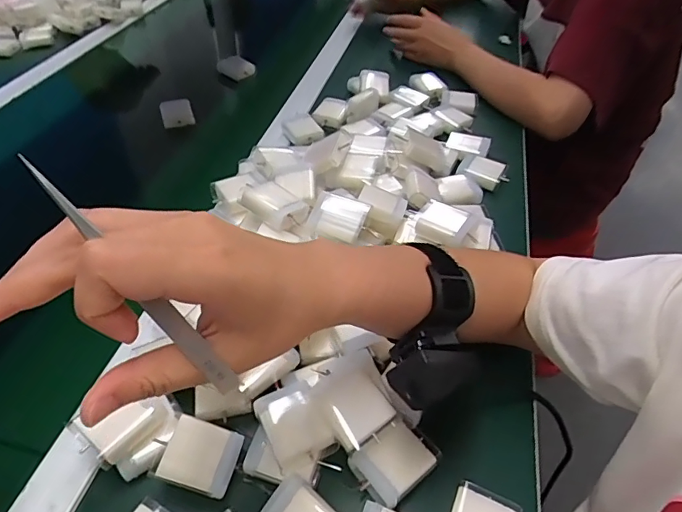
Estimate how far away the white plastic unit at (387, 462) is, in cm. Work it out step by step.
Edges: (366, 489), (421, 440)
Actual span across the line of sight ~ 4.9 cm
Span in pixels = sqrt((421 - 366)**2 + (489 - 440)**2) = 74 px
Focal length ~ 490 px
Distance from the camera = focal length * actual span / span in pixels = 490 * 4.9 / 74 = 32.4 cm
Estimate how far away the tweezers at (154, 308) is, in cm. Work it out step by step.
Edges: (18, 152), (232, 390)
Actual span across the line of sight ~ 12.4 cm
Span in pixels = sqrt((232 - 18)**2 + (390 - 152)**2) = 320 px
Distance from the camera = focal length * actual span / span in pixels = 490 * 12.4 / 320 = 19.0 cm
